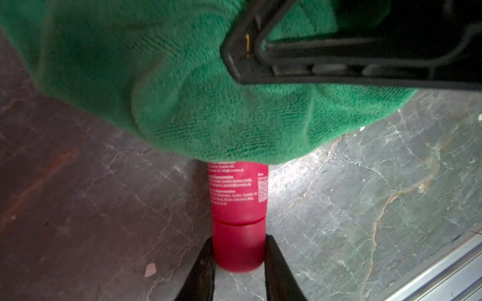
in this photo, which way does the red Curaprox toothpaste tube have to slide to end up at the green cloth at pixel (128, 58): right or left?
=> Left.
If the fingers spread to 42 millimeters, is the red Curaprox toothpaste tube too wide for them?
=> No.
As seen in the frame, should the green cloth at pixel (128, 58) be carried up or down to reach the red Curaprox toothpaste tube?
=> Down.
